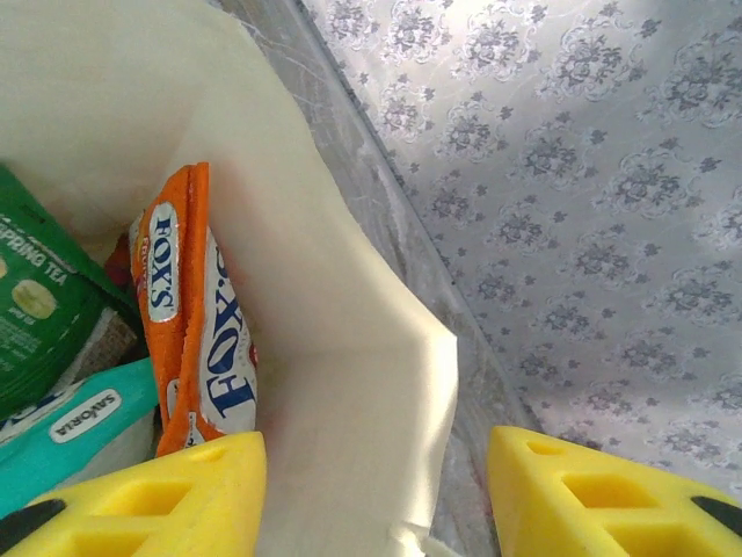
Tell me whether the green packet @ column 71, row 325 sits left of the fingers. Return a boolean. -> true
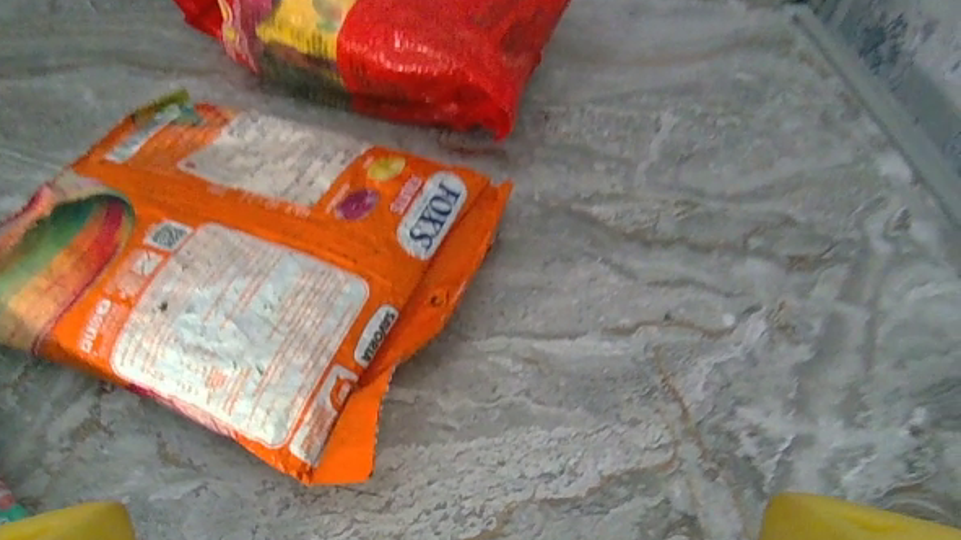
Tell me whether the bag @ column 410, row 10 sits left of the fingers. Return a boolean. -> true
